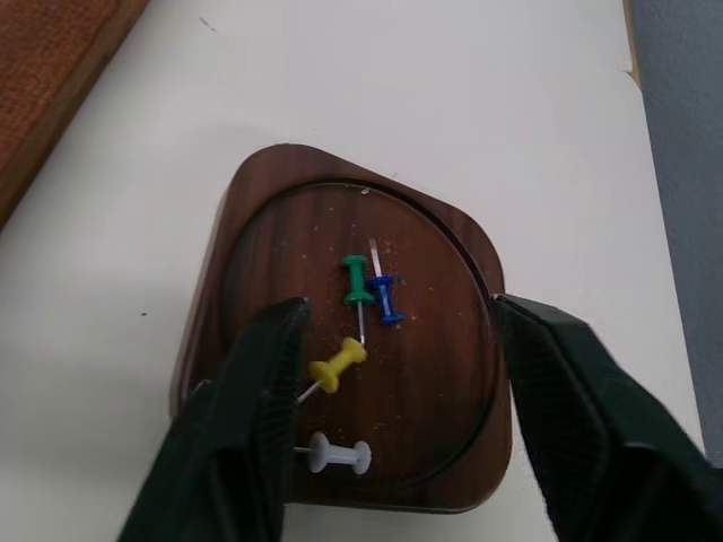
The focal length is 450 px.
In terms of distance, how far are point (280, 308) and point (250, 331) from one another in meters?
0.02

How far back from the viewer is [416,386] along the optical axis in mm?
131

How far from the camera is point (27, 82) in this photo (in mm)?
94

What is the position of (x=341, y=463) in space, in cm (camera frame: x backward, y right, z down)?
(-10.5, -0.3, 4.6)

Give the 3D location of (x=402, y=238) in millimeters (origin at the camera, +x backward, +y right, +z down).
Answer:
(-147, 16, -11)

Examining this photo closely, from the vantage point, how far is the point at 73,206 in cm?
10.1

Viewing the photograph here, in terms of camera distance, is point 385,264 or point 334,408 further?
point 385,264

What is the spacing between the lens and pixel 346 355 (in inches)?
4.69

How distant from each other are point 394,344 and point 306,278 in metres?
0.03

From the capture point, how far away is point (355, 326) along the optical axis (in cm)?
12.7

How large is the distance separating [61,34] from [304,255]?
0.08 meters

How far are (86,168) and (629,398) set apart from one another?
12.0 cm

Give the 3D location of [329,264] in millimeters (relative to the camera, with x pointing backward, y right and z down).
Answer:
(-129, -8, -2)

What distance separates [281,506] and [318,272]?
65 millimetres

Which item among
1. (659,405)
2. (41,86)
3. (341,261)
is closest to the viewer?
(659,405)

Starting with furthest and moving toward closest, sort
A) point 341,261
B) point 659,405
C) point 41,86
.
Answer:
point 341,261
point 41,86
point 659,405

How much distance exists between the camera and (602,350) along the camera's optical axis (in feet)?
0.23

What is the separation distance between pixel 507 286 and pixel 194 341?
130 mm

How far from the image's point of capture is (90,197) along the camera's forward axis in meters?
0.10

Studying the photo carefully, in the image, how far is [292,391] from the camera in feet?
0.29

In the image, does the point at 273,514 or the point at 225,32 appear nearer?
the point at 273,514

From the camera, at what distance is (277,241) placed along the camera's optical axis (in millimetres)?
120

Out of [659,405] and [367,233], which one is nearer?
[659,405]
